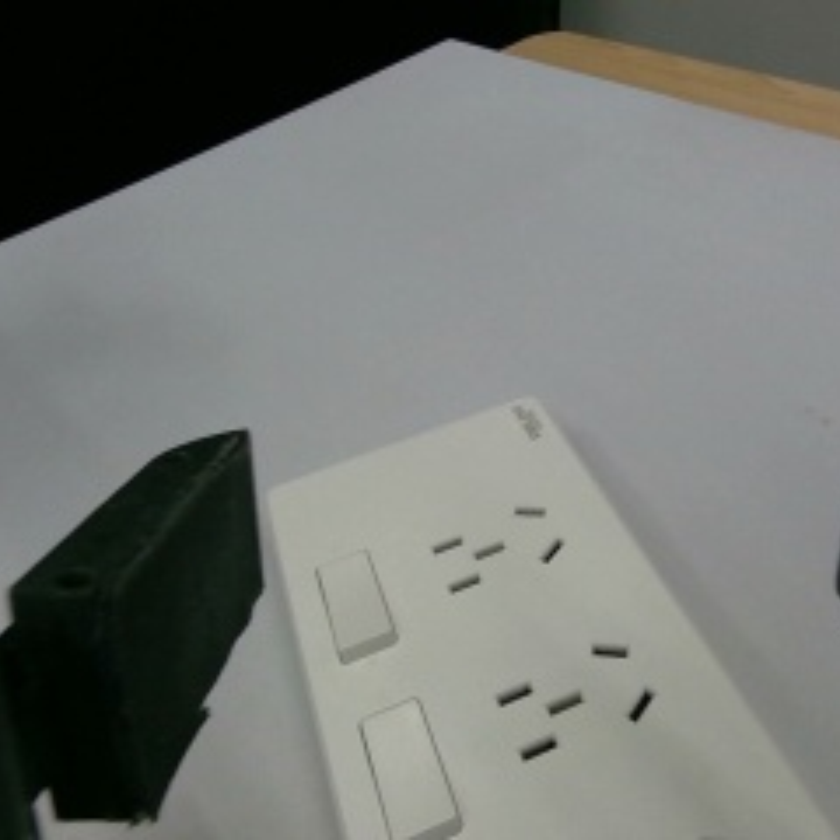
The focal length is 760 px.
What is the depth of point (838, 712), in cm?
17.5
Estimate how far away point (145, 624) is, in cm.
7.0
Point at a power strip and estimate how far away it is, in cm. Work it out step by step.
Location: (530, 712)
Opposite edges: (312, 705), (683, 617)
Size in pixels = √((683 - 312)² + (705 - 617)²) = 381 px
Physical size ≈ 8.5 cm
Depth = focal length × physical size / size in pixels = 760 × 8.5 / 381 = 17.0 cm
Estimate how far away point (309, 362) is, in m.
0.29
